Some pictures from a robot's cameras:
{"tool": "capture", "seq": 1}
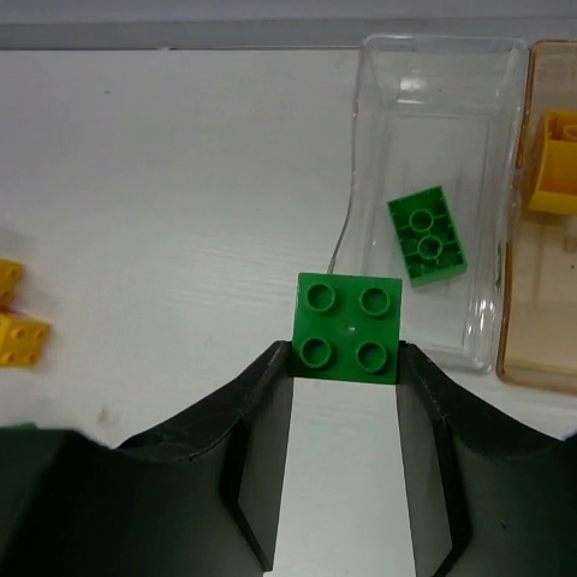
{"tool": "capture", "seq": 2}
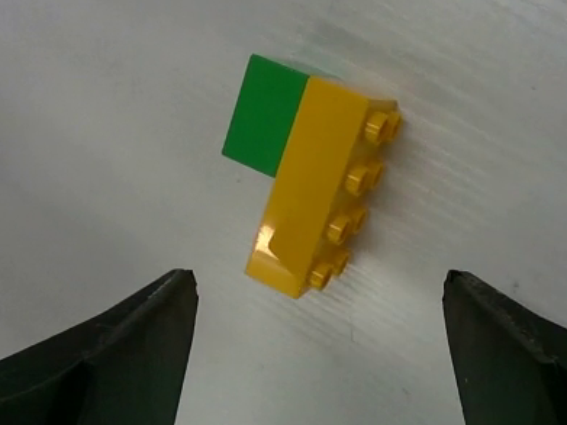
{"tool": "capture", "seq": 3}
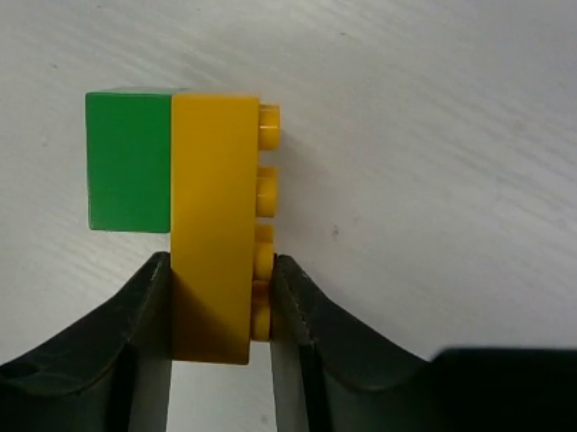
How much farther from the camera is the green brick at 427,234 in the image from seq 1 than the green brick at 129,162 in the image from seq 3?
0.133 m
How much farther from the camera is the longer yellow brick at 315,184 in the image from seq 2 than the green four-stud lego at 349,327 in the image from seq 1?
0.023 m
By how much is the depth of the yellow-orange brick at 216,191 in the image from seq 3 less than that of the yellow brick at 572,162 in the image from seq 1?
0.101 m
